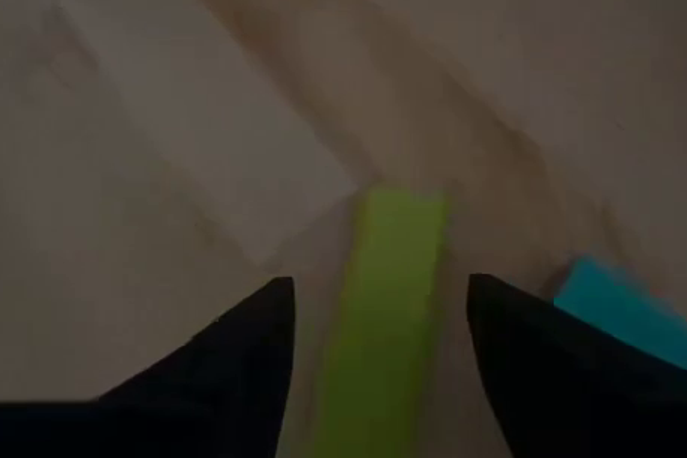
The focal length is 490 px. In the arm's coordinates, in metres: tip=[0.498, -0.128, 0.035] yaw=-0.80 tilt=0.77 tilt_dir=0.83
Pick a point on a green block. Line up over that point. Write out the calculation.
Green block: at (373, 379)
Where the gripper would land: (384, 316)
Gap right in the image ≈ -0.003 m
Gap up in the image ≈ -0.016 m
Image right, in the arm's axes = (cos(yaw), sin(yaw)) = (cos(-0.80), sin(-0.80)) = (0.697, -0.717)
Image up, in the arm's axes = (-sin(yaw), cos(yaw)) = (0.717, 0.697)
Move = gap right × image right + gap up × image up = -0.003 × (0.697, -0.717) + (-0.016) × (0.717, 0.697) = (-0.014, -0.009) m
New position = tip + move = (0.498, -0.128) + (-0.014, -0.009) = (0.484, -0.137) m
Length of the move = √((-0.014)² + (-0.009)²) = 0.017 m
Already lined up (within 0.02 m)? 0.017 < 0.02, so yes
